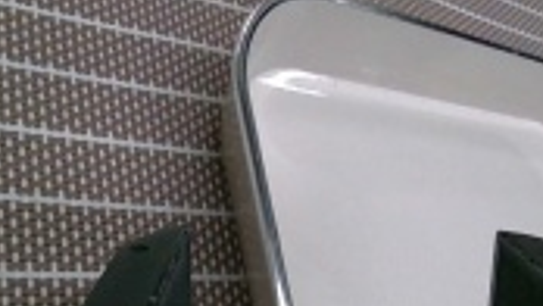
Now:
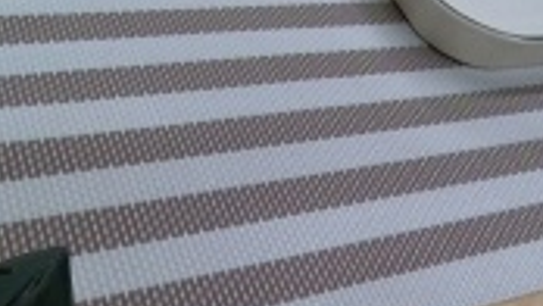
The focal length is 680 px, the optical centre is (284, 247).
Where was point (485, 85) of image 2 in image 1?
out of view
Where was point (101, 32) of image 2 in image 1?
out of view
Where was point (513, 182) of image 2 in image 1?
out of view
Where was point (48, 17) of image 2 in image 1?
out of view
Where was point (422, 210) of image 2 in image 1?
out of view
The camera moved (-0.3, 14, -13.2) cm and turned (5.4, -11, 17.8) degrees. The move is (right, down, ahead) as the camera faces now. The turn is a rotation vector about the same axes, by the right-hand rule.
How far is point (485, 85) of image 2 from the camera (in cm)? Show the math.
Match in image 1: out of view, so can't triangulate
Estimated depth ≈ 22.6 cm
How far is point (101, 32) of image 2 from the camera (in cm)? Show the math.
Match in image 1: out of view, so can't triangulate
Estimated depth ≈ 18.9 cm
